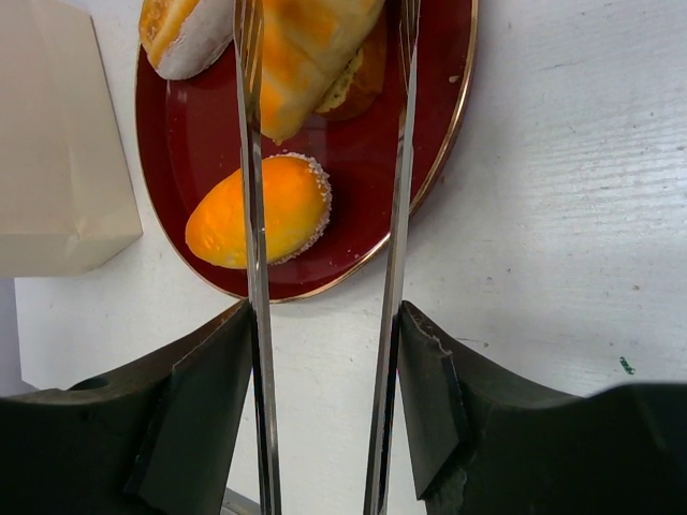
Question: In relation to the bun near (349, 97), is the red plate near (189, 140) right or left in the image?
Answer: left

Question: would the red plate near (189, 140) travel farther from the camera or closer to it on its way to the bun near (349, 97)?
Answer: closer

